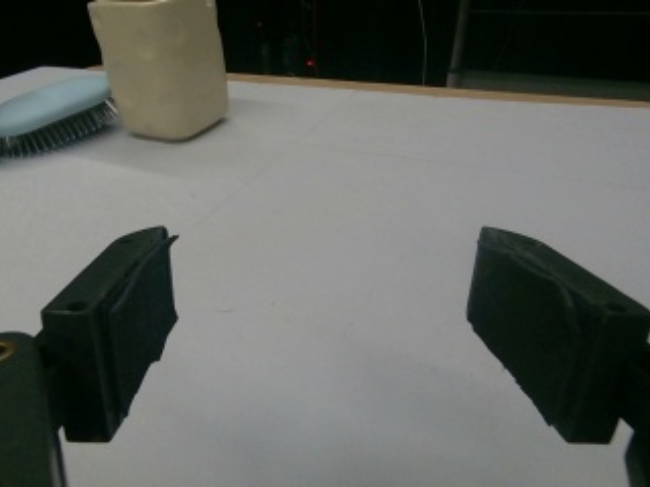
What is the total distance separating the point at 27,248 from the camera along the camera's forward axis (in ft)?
0.796

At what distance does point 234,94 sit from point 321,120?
13.6 cm

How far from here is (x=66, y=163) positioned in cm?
34.2

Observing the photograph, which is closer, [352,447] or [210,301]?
[352,447]

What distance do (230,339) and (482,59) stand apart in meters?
1.649

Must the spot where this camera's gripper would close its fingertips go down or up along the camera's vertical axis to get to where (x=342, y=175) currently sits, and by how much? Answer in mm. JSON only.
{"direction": "up", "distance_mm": 53}

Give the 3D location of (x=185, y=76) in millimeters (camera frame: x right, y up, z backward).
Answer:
(-109, 132, -338)

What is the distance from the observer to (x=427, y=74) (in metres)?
1.652

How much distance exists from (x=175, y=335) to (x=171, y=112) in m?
0.224

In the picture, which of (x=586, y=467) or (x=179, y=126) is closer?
(x=586, y=467)

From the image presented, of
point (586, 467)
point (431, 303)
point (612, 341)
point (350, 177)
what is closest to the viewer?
point (612, 341)

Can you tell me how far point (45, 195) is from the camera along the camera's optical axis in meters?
0.295

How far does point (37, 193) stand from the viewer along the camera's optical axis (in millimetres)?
299

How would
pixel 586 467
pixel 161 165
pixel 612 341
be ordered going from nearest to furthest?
1. pixel 612 341
2. pixel 586 467
3. pixel 161 165

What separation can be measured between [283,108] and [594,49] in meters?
1.391

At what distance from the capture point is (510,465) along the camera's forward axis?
0.469ft

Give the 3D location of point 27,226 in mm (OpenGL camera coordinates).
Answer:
(-189, 11, -263)

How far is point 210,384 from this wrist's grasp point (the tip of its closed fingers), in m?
0.084

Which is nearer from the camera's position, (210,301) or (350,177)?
(210,301)

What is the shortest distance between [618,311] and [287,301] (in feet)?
0.486

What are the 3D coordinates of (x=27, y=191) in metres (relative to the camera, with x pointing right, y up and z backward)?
(-0.216, 0.038, -0.301)

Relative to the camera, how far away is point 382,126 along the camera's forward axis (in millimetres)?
378

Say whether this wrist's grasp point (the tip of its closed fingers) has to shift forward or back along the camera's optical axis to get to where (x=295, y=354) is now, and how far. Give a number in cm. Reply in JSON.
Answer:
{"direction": "forward", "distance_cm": 6.6}

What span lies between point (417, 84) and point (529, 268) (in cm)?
175.4

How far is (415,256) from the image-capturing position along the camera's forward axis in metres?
0.230

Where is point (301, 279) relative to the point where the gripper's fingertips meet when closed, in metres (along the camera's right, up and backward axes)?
(-0.010, -0.011, -0.104)

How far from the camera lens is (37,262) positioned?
0.231m
